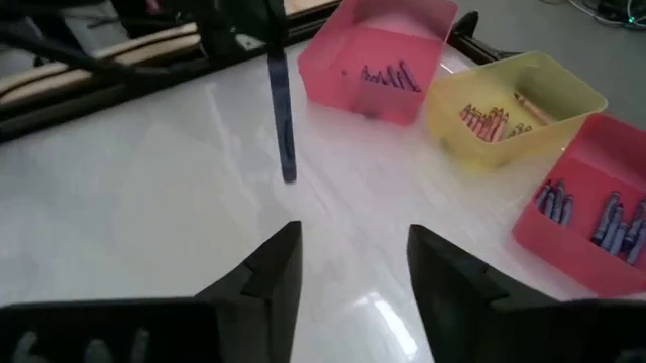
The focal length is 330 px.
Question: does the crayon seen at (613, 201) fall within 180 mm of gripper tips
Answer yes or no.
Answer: no

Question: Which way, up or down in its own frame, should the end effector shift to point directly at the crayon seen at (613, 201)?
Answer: down

